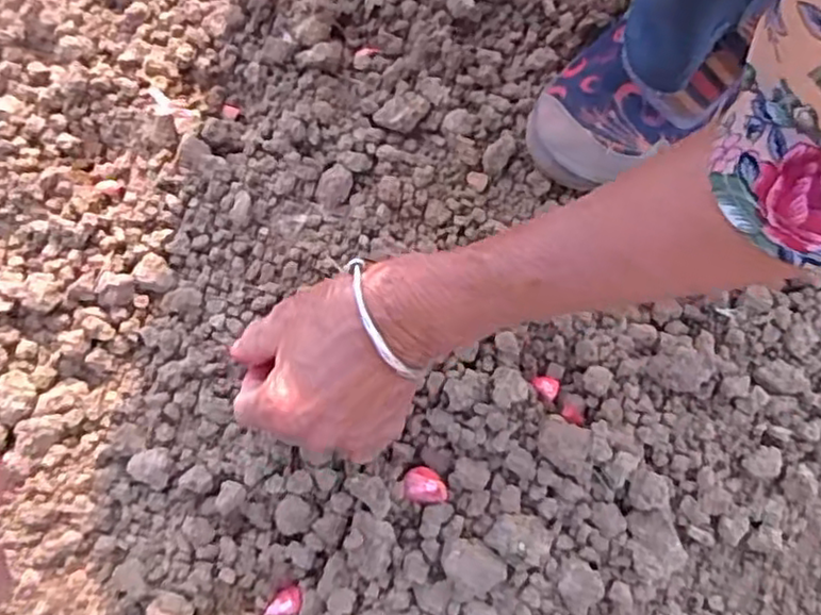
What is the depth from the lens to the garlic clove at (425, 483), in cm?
42.5
